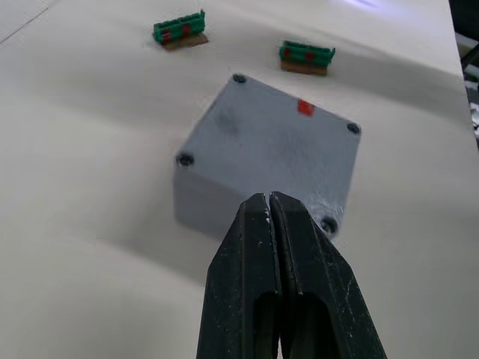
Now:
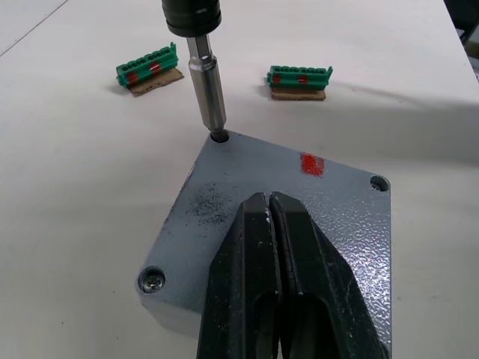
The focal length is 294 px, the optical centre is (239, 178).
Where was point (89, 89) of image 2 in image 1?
[128, 41]
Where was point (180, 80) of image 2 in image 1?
[205, 44]
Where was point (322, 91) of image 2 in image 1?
[325, 68]
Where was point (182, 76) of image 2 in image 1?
[207, 41]
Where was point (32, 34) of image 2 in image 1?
out of view
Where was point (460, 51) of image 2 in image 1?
[452, 52]
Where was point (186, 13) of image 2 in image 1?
moved
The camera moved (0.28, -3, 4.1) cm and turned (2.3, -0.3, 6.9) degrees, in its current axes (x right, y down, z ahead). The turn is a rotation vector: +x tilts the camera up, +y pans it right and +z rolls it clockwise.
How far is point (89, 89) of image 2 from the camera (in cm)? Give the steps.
Same point in image 1: (128, 41)
Lens distortion: small
With the camera's turn undone = (128, 41) rotated by (-2.3, 0.3, -6.9) degrees = (117, 69)
Disparity in x = 117 - 89 = 28 px
Pixels from centre = 117 - 239 = -122 px
Depth = (focal length · move right - pixels from centre · move ahead) / disparity = (294 · 0.28 - (-122) · 4.1) / 28 = (82.32 - (-500.2)) / 28 = 582.52 / 28 = 20.8 cm
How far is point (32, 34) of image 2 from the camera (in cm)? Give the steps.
Same point in image 1: out of view, so can't triangulate
Estimated depth ≈ 23.7 cm
